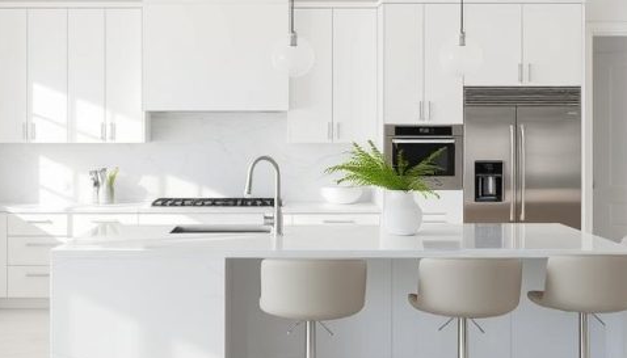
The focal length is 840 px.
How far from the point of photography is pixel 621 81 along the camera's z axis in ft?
25.1

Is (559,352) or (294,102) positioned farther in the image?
(294,102)

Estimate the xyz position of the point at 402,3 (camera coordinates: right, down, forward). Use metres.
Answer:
(0.65, -1.30, 6.27)

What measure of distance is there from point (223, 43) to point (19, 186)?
2.09m

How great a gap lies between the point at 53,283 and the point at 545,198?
13.2 ft

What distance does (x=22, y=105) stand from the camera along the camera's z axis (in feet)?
21.1

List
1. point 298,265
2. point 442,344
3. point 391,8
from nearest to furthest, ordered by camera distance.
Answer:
1. point 298,265
2. point 442,344
3. point 391,8

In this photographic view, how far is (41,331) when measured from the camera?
19.2ft

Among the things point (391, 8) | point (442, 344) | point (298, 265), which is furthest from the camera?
point (391, 8)

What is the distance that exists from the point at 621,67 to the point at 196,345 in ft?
17.9

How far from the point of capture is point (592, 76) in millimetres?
7362

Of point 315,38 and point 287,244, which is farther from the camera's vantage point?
point 315,38

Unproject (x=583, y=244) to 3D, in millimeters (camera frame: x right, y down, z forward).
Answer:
(1175, 285, 3824)

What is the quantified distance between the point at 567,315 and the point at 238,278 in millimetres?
1607

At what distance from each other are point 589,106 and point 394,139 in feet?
4.97

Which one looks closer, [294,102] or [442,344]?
[442,344]

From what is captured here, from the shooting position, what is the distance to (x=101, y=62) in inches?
253

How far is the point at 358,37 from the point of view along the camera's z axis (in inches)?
256

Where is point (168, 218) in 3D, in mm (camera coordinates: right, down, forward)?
(-1083, 293, 6236)

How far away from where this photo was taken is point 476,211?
20.9 ft

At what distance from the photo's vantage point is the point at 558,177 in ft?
21.0

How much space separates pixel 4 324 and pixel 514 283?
405 cm

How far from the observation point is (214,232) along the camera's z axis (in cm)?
447
